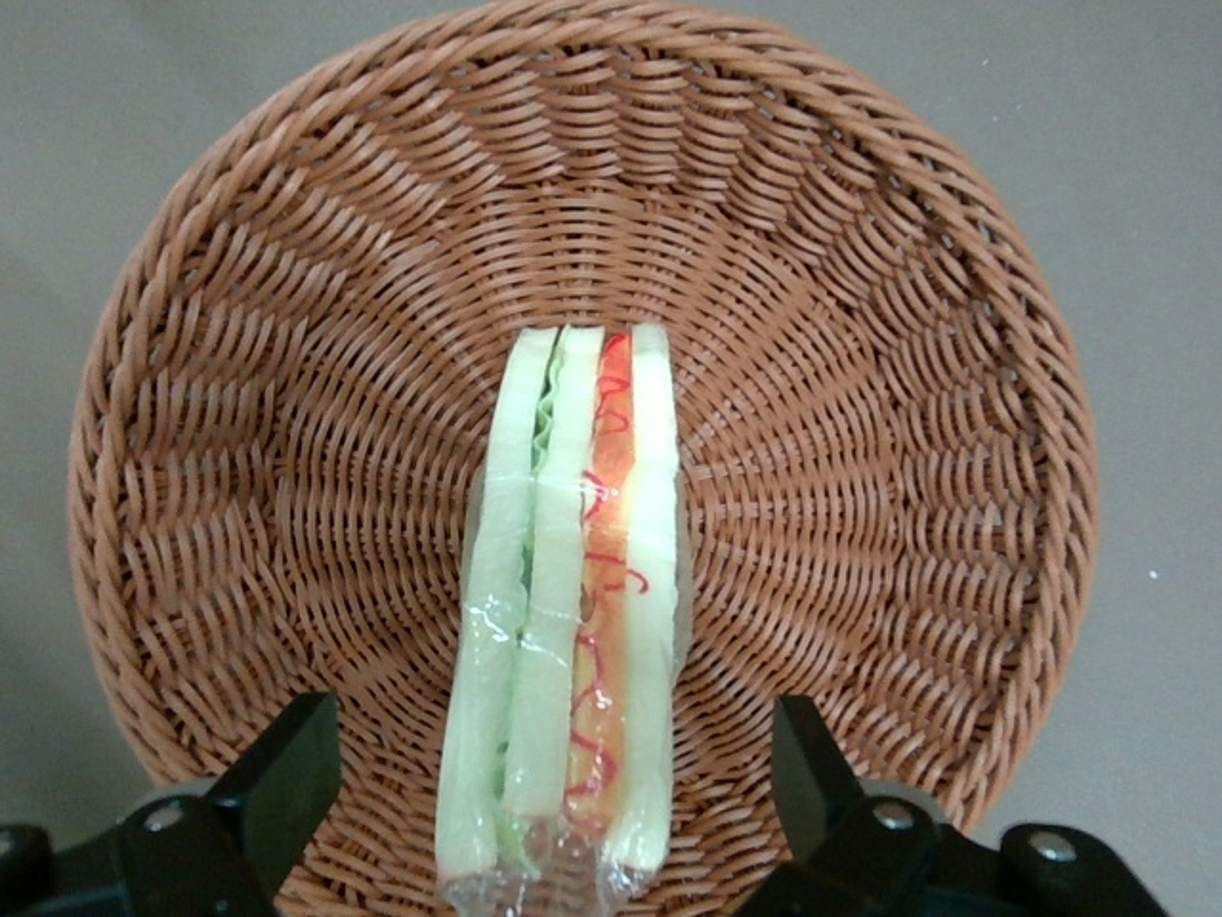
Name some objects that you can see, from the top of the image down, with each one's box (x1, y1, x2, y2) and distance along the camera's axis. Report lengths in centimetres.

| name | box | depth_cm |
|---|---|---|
| brown wicker basket | [69, 0, 1096, 915] | 24.6 |
| wrapped sandwich | [435, 325, 685, 917] | 14.7 |

